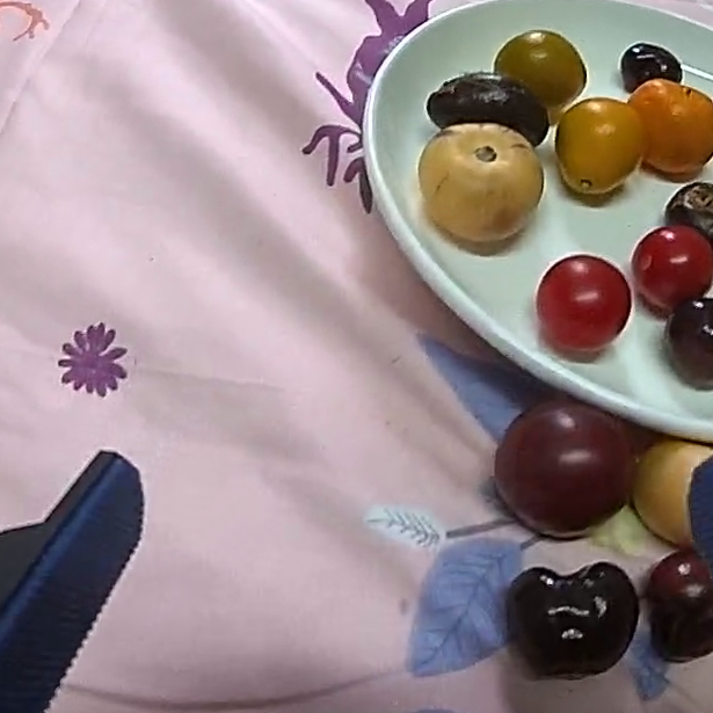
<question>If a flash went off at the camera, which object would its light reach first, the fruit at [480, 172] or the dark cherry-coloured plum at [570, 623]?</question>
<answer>the dark cherry-coloured plum</answer>
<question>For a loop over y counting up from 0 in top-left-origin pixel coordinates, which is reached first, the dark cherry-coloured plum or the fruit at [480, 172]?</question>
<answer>the fruit</answer>
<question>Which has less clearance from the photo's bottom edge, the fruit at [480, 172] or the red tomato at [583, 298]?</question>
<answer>the red tomato</answer>
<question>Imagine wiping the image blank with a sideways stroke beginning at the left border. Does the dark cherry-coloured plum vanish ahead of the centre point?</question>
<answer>no</answer>
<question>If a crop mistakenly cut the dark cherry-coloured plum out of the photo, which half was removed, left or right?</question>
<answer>right</answer>
